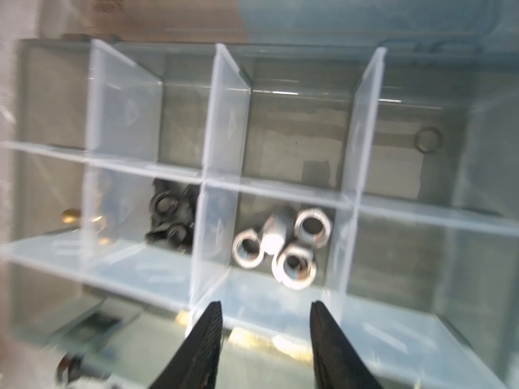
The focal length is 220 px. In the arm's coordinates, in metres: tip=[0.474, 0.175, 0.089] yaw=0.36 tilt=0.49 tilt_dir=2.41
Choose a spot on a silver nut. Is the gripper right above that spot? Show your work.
Silver nut: pixel (247, 253)
Where the gripper would land: (281, 266)
Gap right in the image ~ -0.026 m
Gap up in the image ~ 0.004 m
Image right, in the arm's axes = (cos(yaw), sin(yaw)) = (cos(0.36), sin(0.36)) = (0.936, 0.352)
Image up, in the arm's axes = (-sin(yaw), cos(yaw)) = (-0.352, 0.936)
Move = gap right * image right + gap up * image up = -0.026 * (0.936, 0.352) + 0.004 * (-0.352, 0.936) = (-0.026, -0.005) m
Target = tip + move = (0.474, 0.175) + (-0.026, -0.005) = (0.448, 0.170) m
Distance to move = sqrt((-0.026)**2 + (-0.005)**2) = 0.026 m
Lined up (within 0.02 m)? 0.026 >= 0.02, so no
